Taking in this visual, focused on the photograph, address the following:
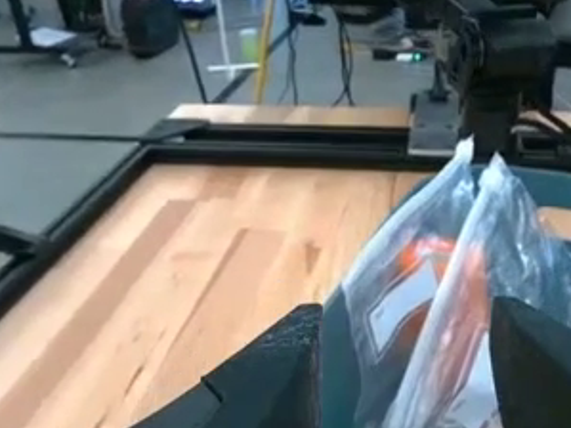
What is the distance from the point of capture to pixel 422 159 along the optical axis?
623 millimetres

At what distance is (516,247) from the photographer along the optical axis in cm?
30.7

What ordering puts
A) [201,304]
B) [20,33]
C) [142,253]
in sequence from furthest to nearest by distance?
[20,33]
[142,253]
[201,304]

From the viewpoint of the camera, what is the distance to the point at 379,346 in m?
0.257

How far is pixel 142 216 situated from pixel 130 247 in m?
0.054

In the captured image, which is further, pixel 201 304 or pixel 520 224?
pixel 201 304

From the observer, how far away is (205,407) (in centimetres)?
6.7

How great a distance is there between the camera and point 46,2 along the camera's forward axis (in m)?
5.104

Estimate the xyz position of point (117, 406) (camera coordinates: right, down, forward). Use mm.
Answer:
(-103, 119, 396)

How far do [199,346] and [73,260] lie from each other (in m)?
0.174

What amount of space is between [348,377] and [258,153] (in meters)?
0.438

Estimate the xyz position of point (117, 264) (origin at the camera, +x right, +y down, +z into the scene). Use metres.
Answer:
(-0.138, 0.042, 0.536)

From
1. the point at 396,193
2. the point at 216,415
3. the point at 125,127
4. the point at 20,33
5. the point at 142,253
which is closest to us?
the point at 216,415

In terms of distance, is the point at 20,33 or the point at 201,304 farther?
the point at 20,33

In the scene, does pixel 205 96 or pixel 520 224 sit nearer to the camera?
pixel 520 224

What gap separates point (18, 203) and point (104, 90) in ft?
4.653

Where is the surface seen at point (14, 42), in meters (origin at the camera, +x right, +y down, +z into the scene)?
(-1.959, -1.246, 4.767)

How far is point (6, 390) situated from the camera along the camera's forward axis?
0.420m

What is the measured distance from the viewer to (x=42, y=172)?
294.1cm

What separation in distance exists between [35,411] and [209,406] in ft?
1.242

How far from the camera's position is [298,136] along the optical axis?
2.300 ft

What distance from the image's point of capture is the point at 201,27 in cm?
477.9

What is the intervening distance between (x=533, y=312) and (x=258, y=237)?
461 millimetres
